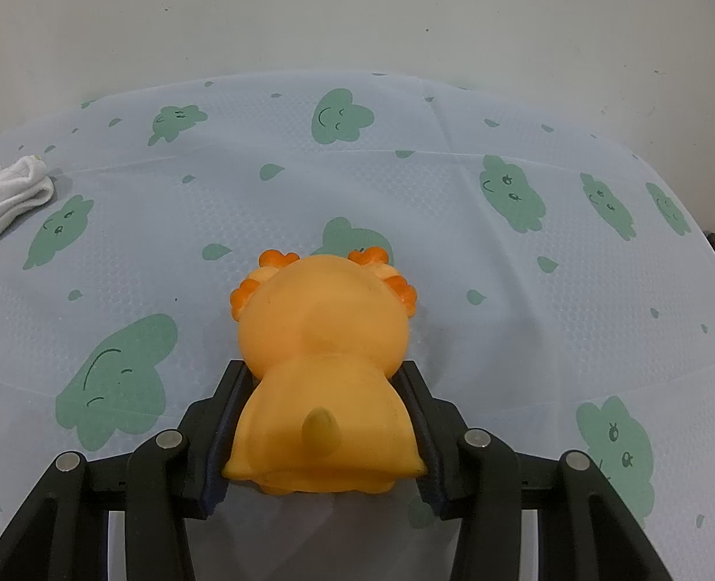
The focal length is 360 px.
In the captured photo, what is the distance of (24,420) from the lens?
3.73 inches

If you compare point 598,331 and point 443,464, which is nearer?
point 443,464

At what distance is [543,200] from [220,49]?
0.940ft

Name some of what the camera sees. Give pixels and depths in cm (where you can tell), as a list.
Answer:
- tablecloth [439, 211]: 18.4 cm
- rolled white sock [7, 202]
- orange soft toy [323, 356]: 8.8 cm

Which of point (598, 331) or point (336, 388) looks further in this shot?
point (598, 331)

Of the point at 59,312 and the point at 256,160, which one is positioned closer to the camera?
the point at 59,312

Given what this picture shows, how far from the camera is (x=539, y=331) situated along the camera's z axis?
0.474 feet

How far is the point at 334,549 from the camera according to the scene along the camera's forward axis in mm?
92

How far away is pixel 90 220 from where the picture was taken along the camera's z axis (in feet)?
0.546

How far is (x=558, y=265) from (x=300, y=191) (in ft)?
0.472

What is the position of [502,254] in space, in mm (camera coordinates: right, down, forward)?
(73, -17, 170)

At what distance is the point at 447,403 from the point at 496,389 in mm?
46

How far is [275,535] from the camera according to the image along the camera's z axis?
0.093 m

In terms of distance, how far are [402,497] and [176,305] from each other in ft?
0.381

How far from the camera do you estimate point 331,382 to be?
0.080 metres

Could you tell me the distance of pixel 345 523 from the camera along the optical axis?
3.84 inches

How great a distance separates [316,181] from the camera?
190mm

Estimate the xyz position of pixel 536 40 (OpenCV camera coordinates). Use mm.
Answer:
(170, -221, 237)
